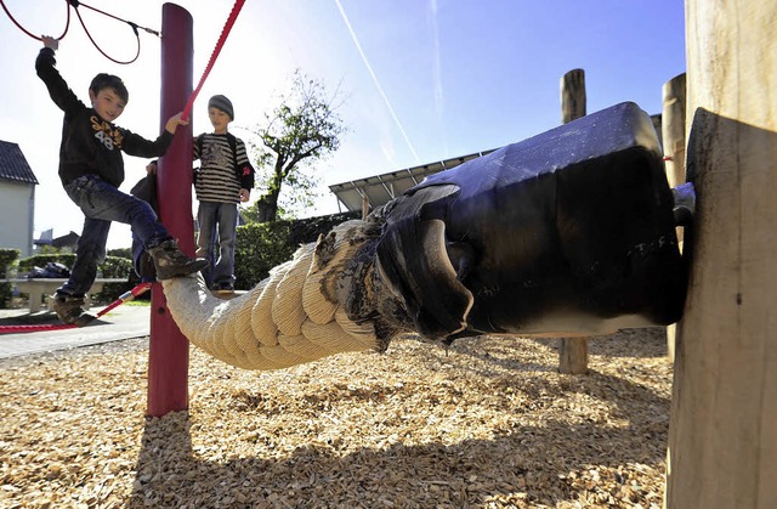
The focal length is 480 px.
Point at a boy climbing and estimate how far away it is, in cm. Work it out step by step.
Position in the image: (103, 181)
Edges: (52, 38), (94, 317)
Apparent size = √((94 - 52)² + (317 - 38)²) = 282 px
Actual size ≈ 131.5 cm
Depth = focal length × actual size / apparent size = 480 × 131.5 / 282 = 223.8 cm
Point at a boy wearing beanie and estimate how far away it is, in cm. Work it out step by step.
Position in the image: (221, 192)
Edges: (219, 292), (221, 95)
Apparent size = √((221 - 219)² + (292 - 95)²) = 197 px
Actual size ≈ 118.1 cm
Depth = focal length × actual size / apparent size = 480 × 118.1 / 197 = 287.8 cm
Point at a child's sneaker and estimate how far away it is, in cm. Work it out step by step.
Position in the image: (174, 261)
Edges: (148, 253), (206, 266)
Apparent size = √((206 - 148)² + (266 - 253)²) = 59 px
Actual size ≈ 24.6 cm
Depth = focal length × actual size / apparent size = 480 × 24.6 / 59 = 200.1 cm
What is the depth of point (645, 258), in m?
0.732
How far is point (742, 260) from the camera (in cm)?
70.4
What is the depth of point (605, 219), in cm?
72.9
